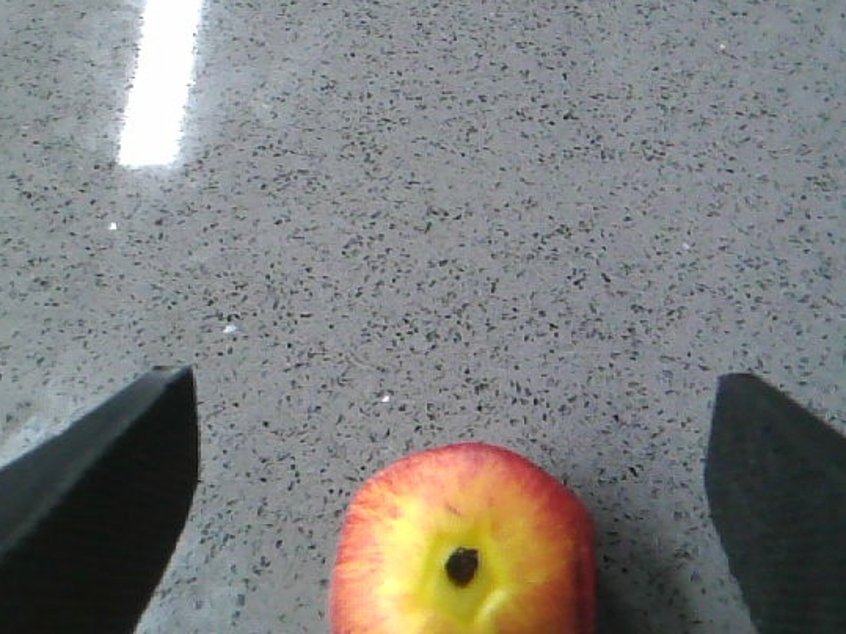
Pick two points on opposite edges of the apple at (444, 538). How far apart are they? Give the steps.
Real size ≈ 6.0 cm
Edges: (341, 538), (592, 538)
Apparent size = 592 - 341 = 251 px
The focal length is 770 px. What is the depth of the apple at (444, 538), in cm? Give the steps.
Depth = focal length × real size / apparent size = 770 × 6.0 / 251 = 18.4 cm
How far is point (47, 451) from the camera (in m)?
0.089
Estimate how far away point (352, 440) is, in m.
0.254
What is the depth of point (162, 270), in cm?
29.0
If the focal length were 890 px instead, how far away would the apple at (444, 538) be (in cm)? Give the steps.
Depth = focal length × real size / apparent size = 890 × 6.0 / 251 = 21.3 cm
